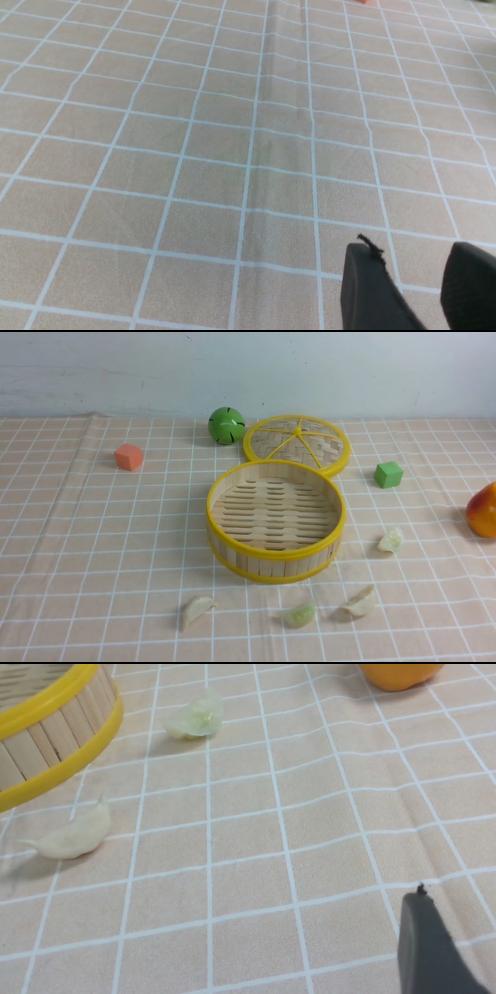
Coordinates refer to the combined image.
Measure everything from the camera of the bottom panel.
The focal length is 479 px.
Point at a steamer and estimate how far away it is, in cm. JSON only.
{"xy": [13, 719], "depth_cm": 32.8}
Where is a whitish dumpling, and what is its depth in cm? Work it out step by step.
Position in the image: (74, 836)
Opposite edges: (39, 853), (110, 815)
Span in the image = √((110 - 39)² + (853 - 815)²) = 81 px
Physical span ≈ 4.9 cm
Depth = focal length · physical span / span in the image = 479 · 4.9 / 81 = 29.0 cm
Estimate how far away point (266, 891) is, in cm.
27.2
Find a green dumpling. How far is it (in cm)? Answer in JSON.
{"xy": [195, 717], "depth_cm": 39.4}
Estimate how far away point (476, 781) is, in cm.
31.5
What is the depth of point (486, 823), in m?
0.29
